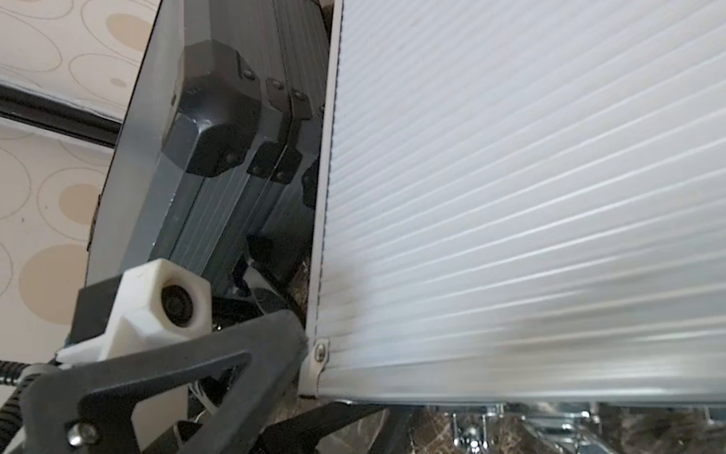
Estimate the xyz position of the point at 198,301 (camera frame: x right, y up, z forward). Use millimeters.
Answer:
(-74, -34, 262)

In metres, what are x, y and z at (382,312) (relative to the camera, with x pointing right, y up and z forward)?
(0.007, -0.025, 0.155)

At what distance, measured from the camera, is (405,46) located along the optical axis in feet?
0.583

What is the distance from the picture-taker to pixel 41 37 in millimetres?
736

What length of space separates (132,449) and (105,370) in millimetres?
23

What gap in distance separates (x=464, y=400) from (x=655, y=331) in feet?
0.172

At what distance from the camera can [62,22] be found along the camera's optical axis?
2.320 ft

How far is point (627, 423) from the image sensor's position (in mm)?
136

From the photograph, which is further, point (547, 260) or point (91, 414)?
point (91, 414)

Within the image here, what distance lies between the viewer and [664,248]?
7.8 centimetres

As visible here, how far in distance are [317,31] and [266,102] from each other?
12.3 centimetres

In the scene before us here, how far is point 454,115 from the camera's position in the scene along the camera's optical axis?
0.469 ft

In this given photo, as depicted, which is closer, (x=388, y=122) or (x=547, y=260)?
(x=547, y=260)

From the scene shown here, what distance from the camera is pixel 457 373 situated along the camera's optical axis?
11.9 centimetres

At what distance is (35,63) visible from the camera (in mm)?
779

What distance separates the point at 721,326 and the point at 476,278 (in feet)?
0.200

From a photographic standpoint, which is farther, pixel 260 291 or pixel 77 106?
pixel 77 106

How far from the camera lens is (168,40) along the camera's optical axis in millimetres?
373

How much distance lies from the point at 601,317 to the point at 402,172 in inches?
3.45

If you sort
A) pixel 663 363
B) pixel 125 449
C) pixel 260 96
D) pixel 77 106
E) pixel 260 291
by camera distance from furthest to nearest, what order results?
pixel 77 106 > pixel 260 291 > pixel 260 96 > pixel 125 449 > pixel 663 363

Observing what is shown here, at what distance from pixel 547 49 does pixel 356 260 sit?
0.091 metres

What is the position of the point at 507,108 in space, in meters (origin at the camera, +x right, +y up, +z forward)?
(0.037, 0.028, 0.124)

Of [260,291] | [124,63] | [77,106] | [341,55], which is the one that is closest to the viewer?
[341,55]
